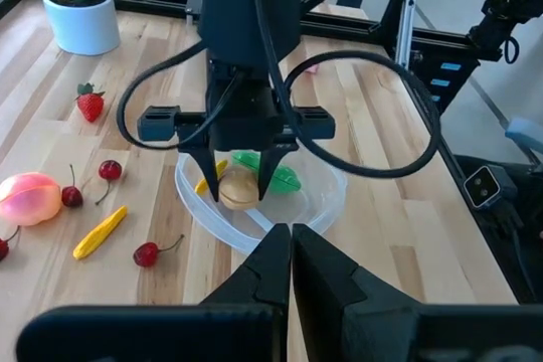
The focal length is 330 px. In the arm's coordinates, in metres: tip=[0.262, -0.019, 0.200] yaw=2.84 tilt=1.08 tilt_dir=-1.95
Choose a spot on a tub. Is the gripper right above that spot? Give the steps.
Tub: pixel (329, 205)
Going straight down, the gripper lands: below the image
Offset right in the image ≈ 0.099 m
Offset up in the image ≈ 0.190 m
Image right, in the arm's axes = (cos(yaw), sin(yaw)) = (cos(2.84), sin(2.84)) = (-0.955, 0.297)
Image up, in the arm's axes = (-sin(yaw), cos(yaw)) = (-0.297, -0.955)
Move = offset right × image right + offset up × image up = 0.099 × (-0.955, 0.297) + 0.190 × (-0.297, -0.955) = (-0.151, -0.152) m
Goal = tip + move = (0.262, -0.019) + (-0.151, -0.152) = (0.111, -0.171) m
Length of the move = √((-0.151)² + (-0.152)²) = 0.214 m
Lined up (within 0.02 m)? 0.214 ≥ 0.02, so no
